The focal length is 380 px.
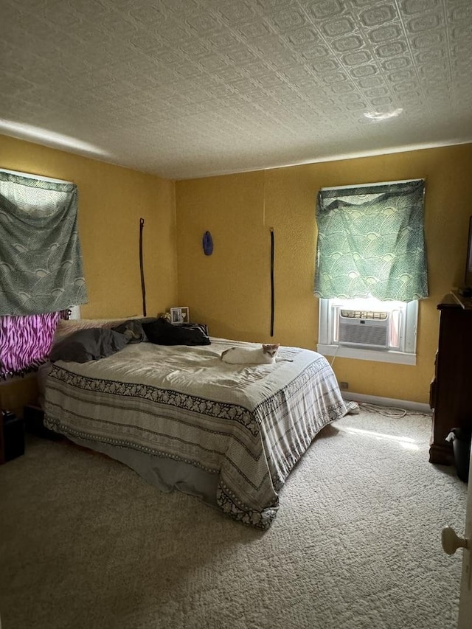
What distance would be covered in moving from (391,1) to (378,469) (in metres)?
2.54

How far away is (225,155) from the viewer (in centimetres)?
360

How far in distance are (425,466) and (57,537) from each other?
2311mm

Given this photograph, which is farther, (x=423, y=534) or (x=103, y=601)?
(x=423, y=534)

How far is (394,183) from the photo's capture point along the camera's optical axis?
3453 mm

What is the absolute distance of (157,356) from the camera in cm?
318

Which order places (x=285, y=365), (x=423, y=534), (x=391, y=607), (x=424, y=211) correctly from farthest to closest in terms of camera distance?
(x=424, y=211), (x=285, y=365), (x=423, y=534), (x=391, y=607)

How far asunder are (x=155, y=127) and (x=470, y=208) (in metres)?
2.64

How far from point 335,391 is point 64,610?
2.37 m

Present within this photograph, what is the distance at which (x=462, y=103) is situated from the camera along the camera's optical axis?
2398 mm

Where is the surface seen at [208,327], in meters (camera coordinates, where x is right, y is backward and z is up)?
(-0.34, -4.67, -0.15)

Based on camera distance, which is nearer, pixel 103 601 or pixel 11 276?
pixel 103 601

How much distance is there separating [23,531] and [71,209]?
2.54m

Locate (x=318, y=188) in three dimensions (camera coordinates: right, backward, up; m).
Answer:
(0.82, -3.85, 1.26)

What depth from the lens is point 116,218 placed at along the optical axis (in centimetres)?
396

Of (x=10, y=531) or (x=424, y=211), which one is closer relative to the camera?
(x=10, y=531)

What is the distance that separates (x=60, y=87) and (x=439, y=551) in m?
3.14

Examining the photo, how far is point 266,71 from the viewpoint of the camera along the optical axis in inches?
78.4

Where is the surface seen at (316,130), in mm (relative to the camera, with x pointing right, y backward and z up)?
(602, -2895, 1388)

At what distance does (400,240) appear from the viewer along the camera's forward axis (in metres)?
3.45

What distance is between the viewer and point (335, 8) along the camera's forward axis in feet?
4.89

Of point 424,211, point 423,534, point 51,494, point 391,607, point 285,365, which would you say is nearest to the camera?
point 391,607

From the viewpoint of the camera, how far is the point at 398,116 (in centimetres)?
262
